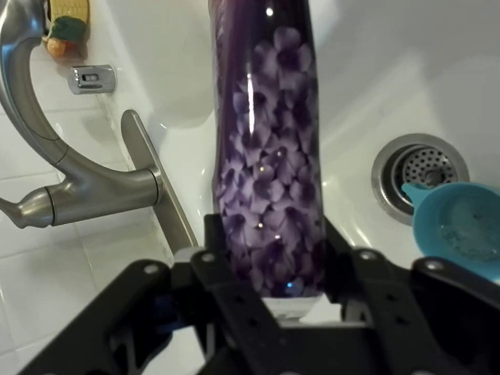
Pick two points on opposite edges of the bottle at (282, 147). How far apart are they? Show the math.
Actual size ≈ 3.7 cm
Edges: (216, 151), (318, 145)
Size in the image = √((318 − 216)² + (151 − 145)²) = 102 px
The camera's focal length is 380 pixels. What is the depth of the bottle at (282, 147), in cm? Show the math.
Depth = focal length × actual size / size in the image = 380 × 3.7 / 102 = 13.8 cm
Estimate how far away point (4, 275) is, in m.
0.463
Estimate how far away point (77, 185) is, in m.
0.458
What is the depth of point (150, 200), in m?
0.530
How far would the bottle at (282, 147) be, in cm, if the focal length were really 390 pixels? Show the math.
Depth = focal length × actual size / size in the image = 390 × 3.7 / 102 = 14.1 cm
